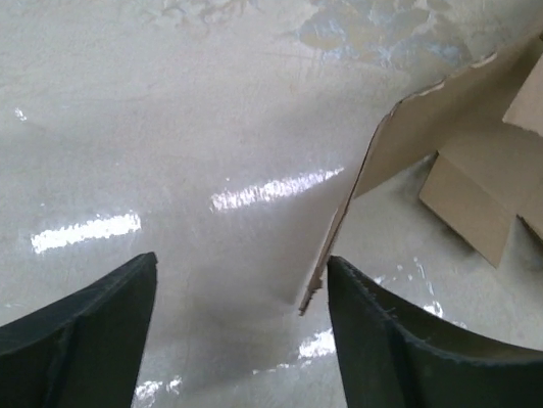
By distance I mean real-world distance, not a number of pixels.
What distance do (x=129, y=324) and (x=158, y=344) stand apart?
0.083 meters

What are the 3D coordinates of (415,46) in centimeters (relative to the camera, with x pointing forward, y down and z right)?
(23.5, -9.3, 8.6)

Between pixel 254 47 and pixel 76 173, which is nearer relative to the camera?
pixel 76 173

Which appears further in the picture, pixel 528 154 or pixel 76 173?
pixel 528 154

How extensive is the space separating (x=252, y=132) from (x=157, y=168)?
0.053m

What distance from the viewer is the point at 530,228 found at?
0.741 feet

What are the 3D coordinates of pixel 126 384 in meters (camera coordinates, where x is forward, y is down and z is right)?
(0.114, 0.052, -0.042)

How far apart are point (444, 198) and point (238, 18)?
151mm

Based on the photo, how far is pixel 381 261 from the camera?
0.213 m

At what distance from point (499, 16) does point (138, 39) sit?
218 millimetres

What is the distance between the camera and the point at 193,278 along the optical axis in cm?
19.8

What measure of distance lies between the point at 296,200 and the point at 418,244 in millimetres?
71

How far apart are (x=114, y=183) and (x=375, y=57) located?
6.35 inches

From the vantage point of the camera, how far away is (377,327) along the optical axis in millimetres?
89

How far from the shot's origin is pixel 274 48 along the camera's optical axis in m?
0.223

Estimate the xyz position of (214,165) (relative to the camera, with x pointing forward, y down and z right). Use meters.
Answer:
(0.208, -0.020, -0.030)

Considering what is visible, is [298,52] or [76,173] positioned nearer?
[76,173]

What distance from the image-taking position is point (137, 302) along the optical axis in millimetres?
124

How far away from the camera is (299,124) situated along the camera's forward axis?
21.8cm

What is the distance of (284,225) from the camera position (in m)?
0.209

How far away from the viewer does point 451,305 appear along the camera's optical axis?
0.214 metres
